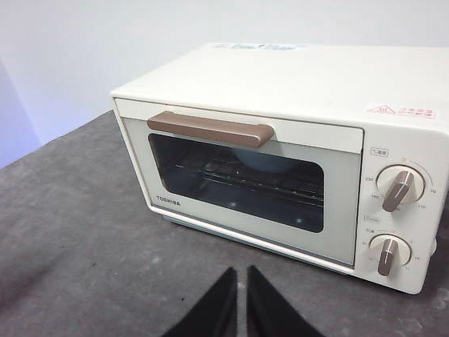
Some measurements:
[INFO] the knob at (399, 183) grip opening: 3 centimetres
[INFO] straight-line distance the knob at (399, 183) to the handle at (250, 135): 13 centimetres
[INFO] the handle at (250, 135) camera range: 32 centimetres
